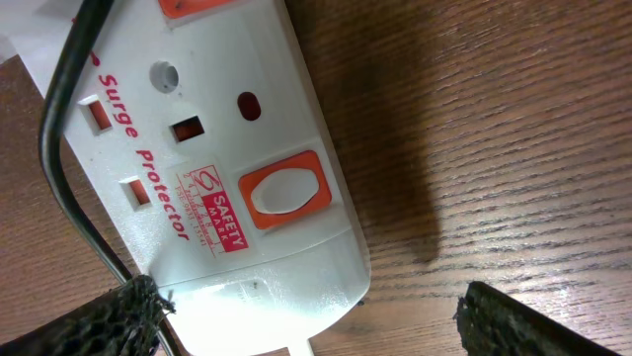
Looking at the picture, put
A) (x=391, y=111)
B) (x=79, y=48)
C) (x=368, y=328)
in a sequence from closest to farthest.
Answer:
1. (x=79, y=48)
2. (x=391, y=111)
3. (x=368, y=328)

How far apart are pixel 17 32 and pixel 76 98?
0.017m

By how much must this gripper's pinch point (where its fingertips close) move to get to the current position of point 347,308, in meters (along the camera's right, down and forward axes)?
(0.010, 0.002, -0.004)

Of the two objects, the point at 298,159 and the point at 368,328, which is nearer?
the point at 298,159

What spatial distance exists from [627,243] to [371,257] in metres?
0.078

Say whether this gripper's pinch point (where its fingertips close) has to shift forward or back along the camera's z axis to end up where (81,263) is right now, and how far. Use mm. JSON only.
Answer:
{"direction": "forward", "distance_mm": 36}

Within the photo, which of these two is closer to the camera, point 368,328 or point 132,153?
point 132,153

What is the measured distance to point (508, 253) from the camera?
0.104 metres

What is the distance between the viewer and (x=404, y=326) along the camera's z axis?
0.388 ft

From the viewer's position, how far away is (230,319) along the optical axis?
0.309ft

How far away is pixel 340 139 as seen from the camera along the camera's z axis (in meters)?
0.099

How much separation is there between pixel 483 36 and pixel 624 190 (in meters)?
0.063

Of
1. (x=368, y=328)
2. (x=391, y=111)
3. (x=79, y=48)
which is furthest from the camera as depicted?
(x=368, y=328)

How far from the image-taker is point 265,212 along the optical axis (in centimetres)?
8.2

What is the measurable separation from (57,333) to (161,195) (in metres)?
0.036

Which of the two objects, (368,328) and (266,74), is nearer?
(266,74)

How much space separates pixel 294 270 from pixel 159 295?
0.141ft

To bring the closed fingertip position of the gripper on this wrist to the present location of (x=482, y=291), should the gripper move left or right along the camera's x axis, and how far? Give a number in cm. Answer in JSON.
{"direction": "right", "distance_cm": 4.6}

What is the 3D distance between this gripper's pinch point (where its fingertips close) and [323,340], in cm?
4.2

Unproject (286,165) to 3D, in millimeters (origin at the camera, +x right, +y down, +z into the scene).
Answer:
(-7, -3, 80)

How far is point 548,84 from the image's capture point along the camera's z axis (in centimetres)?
8.8

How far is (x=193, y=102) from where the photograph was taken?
0.076m

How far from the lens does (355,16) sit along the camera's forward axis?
8.8 cm

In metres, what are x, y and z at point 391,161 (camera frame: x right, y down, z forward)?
(0.024, -0.005, 0.099)

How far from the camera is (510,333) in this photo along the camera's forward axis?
0.240ft

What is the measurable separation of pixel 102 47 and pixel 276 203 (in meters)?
0.055

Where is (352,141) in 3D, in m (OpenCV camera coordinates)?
(0.012, -0.011, 0.099)
